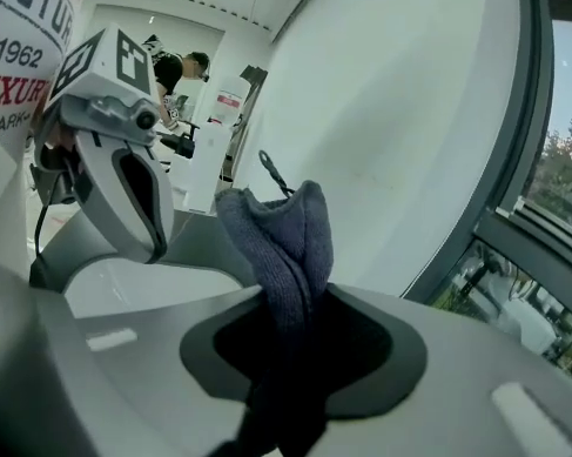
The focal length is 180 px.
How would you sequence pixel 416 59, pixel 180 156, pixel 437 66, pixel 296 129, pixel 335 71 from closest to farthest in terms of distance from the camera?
pixel 437 66 → pixel 416 59 → pixel 335 71 → pixel 296 129 → pixel 180 156

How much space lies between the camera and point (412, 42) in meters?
0.166

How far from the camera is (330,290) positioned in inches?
3.70

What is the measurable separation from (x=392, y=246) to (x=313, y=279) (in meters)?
0.198

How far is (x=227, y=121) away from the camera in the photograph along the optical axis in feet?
4.541

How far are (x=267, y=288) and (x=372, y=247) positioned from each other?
0.210 m

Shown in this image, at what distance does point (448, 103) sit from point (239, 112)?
1.645 metres

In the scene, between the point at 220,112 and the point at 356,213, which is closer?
the point at 356,213

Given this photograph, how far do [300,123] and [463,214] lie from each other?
0.572 metres

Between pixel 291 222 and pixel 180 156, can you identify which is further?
pixel 180 156

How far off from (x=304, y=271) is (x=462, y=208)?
373mm

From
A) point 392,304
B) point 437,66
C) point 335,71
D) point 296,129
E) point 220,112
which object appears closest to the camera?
point 392,304

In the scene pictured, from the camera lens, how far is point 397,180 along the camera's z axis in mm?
217

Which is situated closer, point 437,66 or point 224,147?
point 437,66

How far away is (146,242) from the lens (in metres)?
0.107

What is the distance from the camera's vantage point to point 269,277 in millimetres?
91

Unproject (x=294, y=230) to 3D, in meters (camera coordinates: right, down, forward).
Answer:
(0.004, 0.001, 0.096)

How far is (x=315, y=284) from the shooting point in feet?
0.309

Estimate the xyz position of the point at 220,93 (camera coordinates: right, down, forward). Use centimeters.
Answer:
(-60.7, -113.4, 123.3)

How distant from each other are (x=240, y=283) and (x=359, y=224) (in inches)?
10.12

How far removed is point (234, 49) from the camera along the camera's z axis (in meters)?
2.502

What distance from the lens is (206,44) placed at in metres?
2.398

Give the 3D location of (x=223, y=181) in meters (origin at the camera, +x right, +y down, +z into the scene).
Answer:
(-0.807, -0.581, 2.182)
